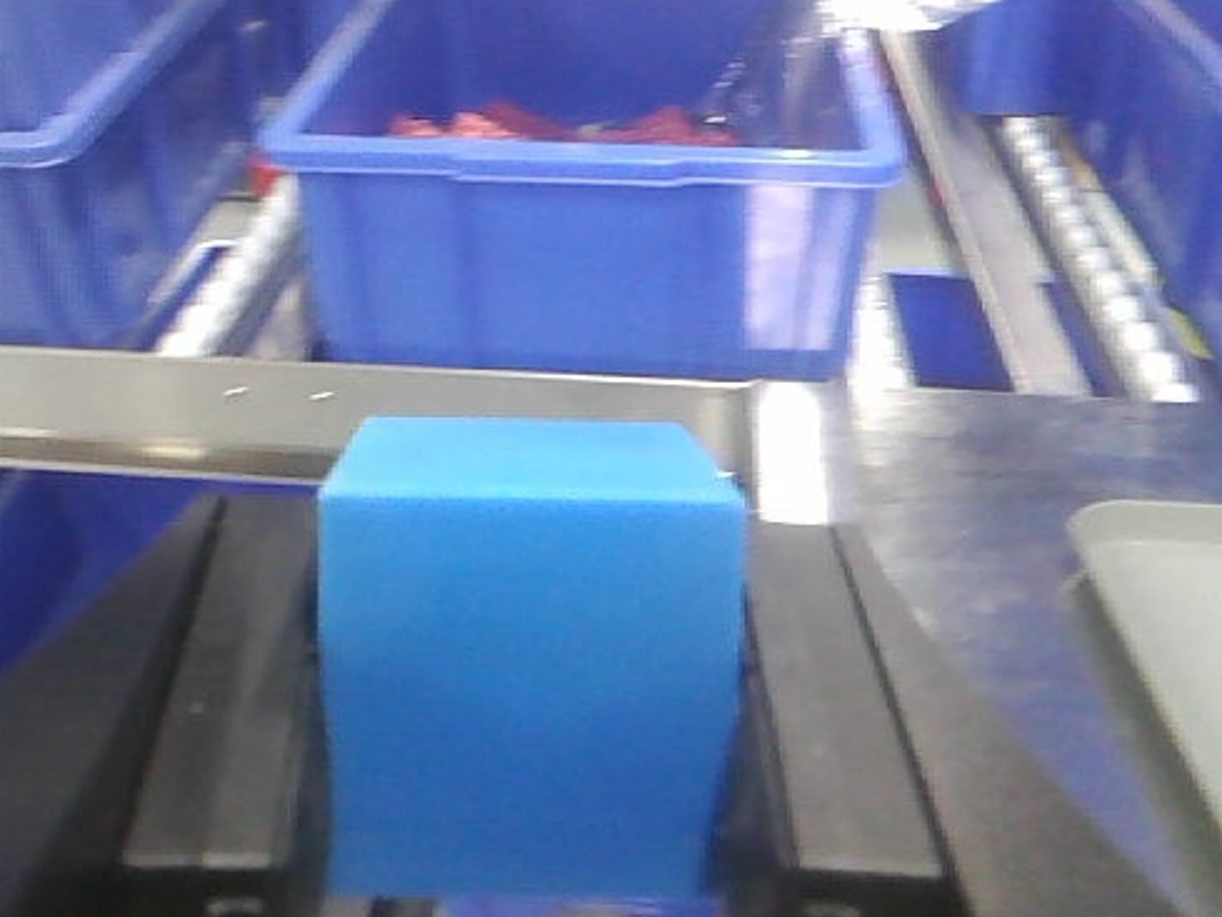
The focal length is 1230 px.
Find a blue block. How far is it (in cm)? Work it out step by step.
Position in the image: (528, 650)
Edge pixels: (320, 655), (740, 664)
Size in pixels = sqrt((740 - 320)^2 + (664 - 655)^2) = 420 px
Physical size: about 3.4 cm
Depth = focal length * physical size / size in pixels = 1230 * 3.4 / 420 = 10.0 cm
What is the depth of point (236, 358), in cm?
75.2
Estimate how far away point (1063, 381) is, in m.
0.71
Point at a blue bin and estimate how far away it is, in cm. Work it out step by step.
Position in the image: (586, 163)
Edge pixels: (265, 137), (902, 163)
Size in pixels = sqrt((902 - 265)^2 + (163 - 137)^2) = 638 px
Physical size: about 33.5 cm
Depth = focal length * physical size / size in pixels = 1230 * 33.5 / 638 = 64.6 cm
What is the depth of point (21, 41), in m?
0.66
